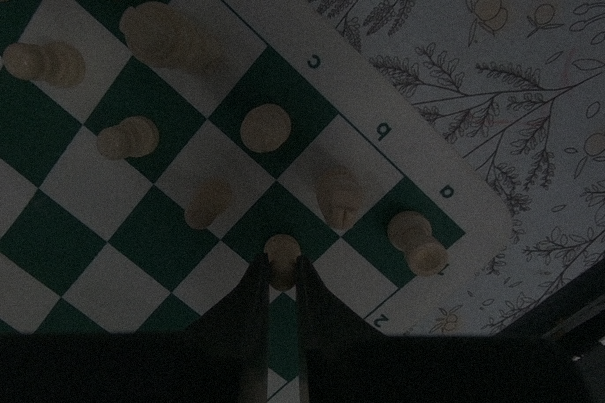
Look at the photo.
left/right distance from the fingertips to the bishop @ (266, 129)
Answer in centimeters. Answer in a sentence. I'd say 0.5 centimetres to the left.
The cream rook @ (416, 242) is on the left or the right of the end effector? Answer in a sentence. The answer is right.
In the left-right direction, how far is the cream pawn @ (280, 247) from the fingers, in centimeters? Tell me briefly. Just about 0.2 centimetres to the left.
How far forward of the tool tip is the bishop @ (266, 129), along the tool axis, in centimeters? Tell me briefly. Looks like 1.0 centimetres.
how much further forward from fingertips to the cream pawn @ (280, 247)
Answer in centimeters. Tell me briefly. About 1.0 centimetres.
